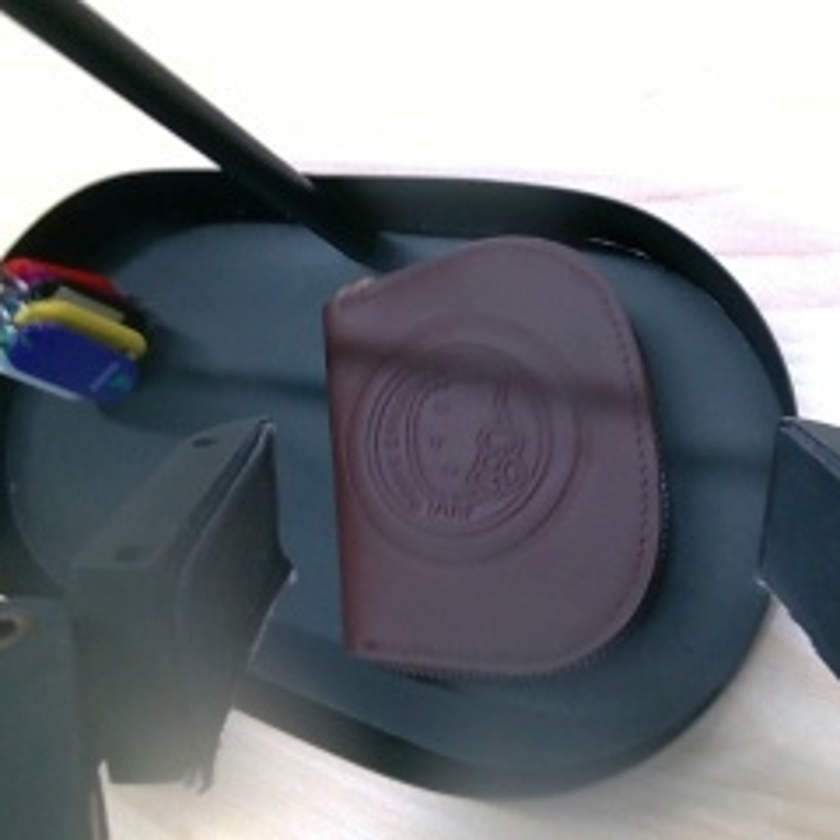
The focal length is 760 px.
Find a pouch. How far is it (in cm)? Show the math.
Pixel: (495, 456)
Opposite edges: (482, 243), (511, 676)
Size in the image = sqrt((511 - 482)^2 + (676 - 243)^2) = 434 px
True size: about 10.7 cm
Depth = focal length * true size / size in the image = 760 * 10.7 / 434 = 18.7 cm
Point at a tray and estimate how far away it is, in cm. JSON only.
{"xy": [29, 509], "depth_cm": 29.0}
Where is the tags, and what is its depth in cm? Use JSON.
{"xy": [61, 344], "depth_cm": 24.8}
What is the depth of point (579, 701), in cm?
19.0
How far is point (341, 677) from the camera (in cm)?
21.9
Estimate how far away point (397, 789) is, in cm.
20.6
